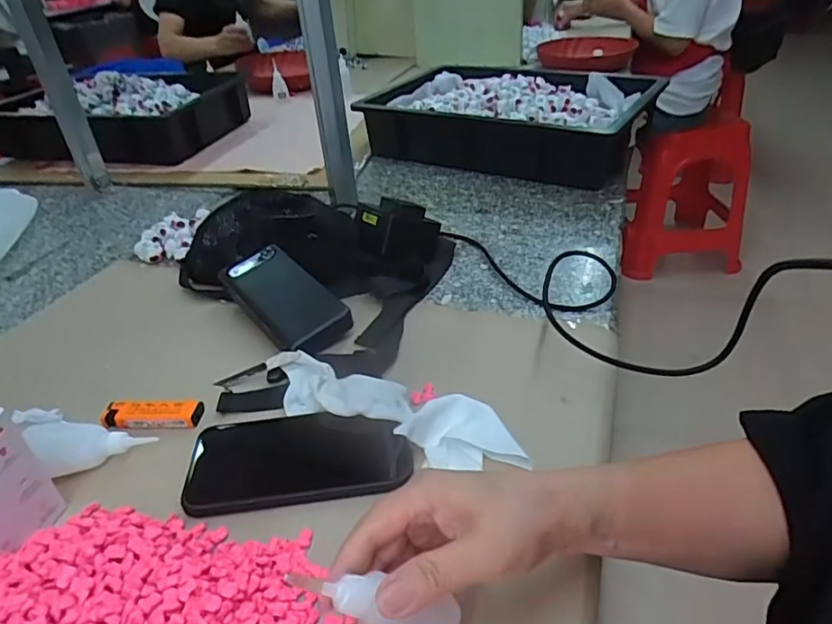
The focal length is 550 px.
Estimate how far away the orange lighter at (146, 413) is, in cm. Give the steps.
Edges: (101, 415), (203, 413)
Real size ≈ 8.6 cm
Size in the image = sqrt((203 - 101)^2 + (415 - 413)^2) = 102 px
Depth = focal length * real size / size in the image = 550 * 8.6 / 102 = 46.4 cm
